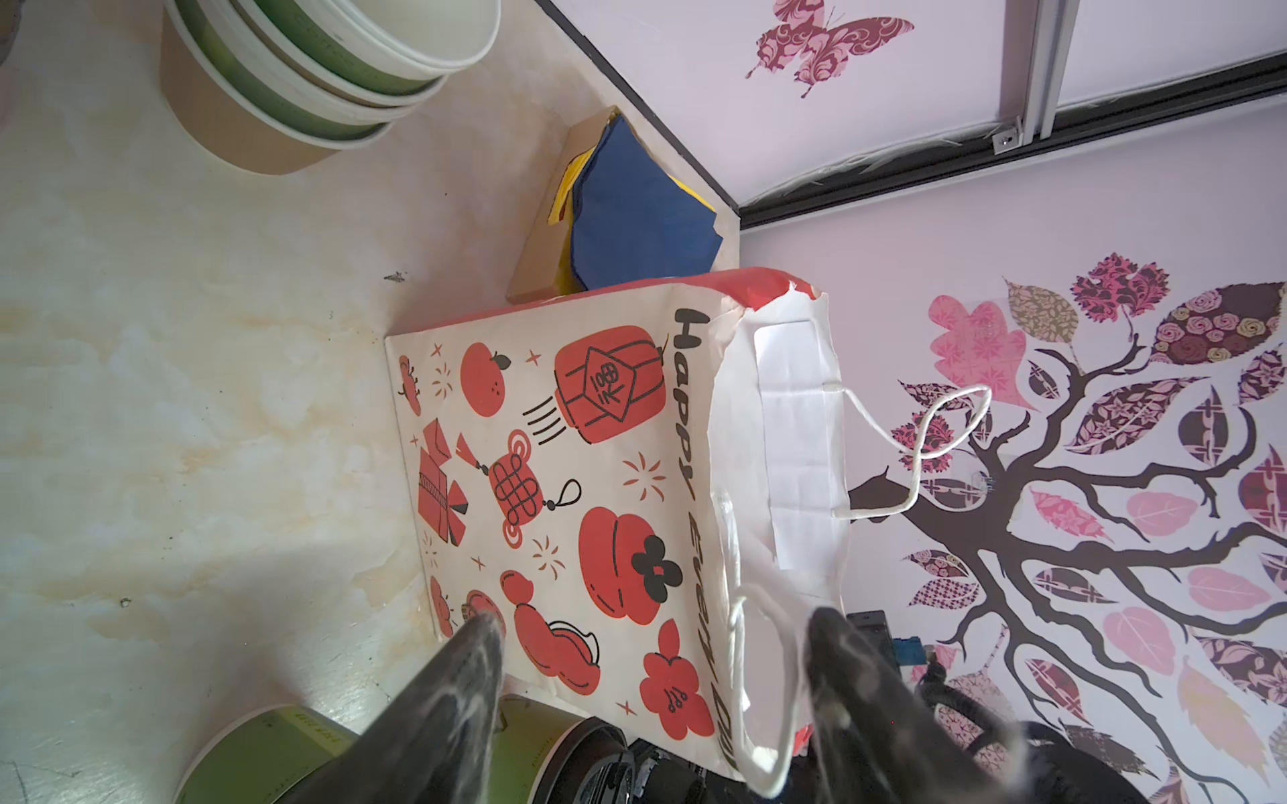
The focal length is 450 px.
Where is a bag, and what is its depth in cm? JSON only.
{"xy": [623, 425], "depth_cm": 20.2}
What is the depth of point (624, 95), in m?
0.56
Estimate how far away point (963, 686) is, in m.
0.61
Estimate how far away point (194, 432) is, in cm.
23.0
